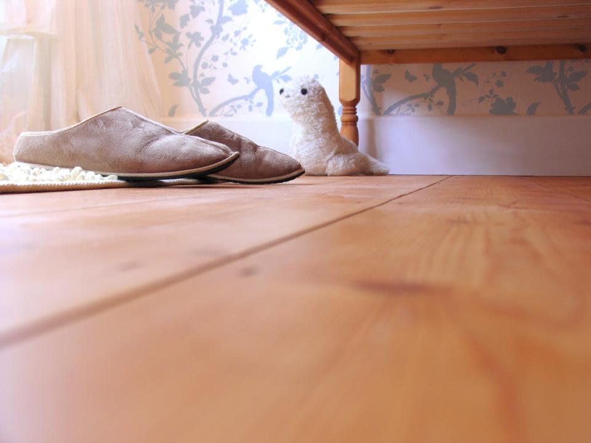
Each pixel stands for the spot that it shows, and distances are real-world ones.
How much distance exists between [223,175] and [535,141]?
4.14ft

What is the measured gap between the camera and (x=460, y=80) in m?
1.89

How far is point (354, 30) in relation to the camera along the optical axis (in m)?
1.57

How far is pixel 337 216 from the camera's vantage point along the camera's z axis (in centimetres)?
46

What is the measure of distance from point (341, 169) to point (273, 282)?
4.57 ft

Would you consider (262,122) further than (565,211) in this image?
Yes

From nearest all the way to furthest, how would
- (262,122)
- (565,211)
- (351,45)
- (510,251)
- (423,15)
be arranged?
(510,251), (565,211), (423,15), (351,45), (262,122)

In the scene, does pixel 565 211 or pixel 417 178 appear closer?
pixel 565 211

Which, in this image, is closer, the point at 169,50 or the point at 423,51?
the point at 423,51

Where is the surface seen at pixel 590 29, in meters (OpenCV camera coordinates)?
(0.73, -0.48, 1.51)

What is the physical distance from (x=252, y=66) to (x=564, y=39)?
963mm

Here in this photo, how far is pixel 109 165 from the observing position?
839 millimetres

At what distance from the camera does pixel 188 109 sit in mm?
2154

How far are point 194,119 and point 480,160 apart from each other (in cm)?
97

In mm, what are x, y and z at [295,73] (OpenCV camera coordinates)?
(-1, -490, 2023)

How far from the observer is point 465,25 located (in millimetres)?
1503

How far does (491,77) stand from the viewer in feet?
6.13

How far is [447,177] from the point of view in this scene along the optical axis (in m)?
1.51

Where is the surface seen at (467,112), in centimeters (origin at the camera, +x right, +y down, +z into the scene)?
(53, -34, 189)

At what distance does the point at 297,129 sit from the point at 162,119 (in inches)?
25.8

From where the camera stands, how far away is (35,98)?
1535mm

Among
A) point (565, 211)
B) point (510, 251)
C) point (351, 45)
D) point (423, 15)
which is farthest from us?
point (351, 45)

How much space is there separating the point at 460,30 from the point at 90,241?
1.42 meters
